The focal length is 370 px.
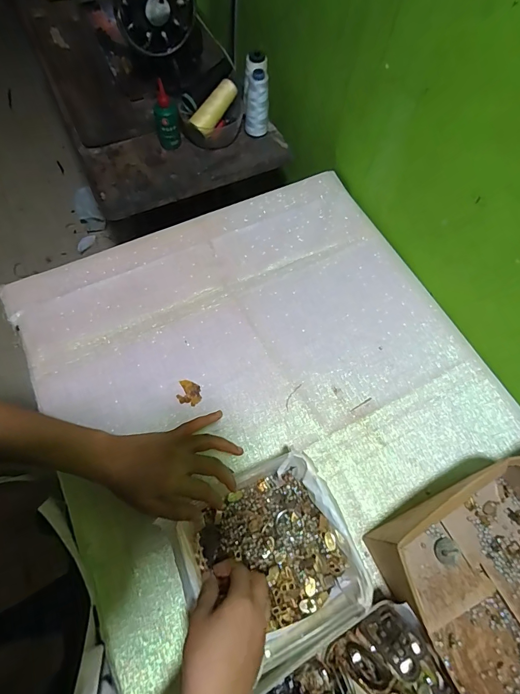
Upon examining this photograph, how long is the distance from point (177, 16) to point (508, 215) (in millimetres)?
612

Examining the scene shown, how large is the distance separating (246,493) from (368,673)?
194 mm

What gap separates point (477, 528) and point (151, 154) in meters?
0.776

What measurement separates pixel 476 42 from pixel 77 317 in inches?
23.62

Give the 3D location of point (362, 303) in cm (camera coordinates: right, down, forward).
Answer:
(16.2, -7.0, 58.7)

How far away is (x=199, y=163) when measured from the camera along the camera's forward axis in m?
0.691

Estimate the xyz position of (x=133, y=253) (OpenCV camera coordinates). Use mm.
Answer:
(-209, -154, 595)

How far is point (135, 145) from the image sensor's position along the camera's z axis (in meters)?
0.687

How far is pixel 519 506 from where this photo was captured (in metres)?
0.475

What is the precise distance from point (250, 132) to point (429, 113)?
360 millimetres

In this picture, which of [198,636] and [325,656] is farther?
[325,656]

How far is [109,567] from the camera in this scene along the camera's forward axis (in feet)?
1.419

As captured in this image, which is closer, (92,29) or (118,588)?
(118,588)

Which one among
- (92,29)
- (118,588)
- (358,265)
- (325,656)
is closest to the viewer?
(325,656)

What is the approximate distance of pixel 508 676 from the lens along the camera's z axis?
1.347 ft

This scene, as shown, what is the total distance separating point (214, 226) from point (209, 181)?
12.8 cm

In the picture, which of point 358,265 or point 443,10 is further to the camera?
point 358,265

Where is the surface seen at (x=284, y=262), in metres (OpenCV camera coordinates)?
(0.040, -0.143, 0.611)

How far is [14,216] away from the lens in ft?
4.782

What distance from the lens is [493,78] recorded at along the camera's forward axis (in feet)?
1.255

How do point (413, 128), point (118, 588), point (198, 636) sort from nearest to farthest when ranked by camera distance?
1. point (198, 636)
2. point (118, 588)
3. point (413, 128)

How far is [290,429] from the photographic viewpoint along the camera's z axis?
50.8 cm

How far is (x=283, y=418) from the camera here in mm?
513
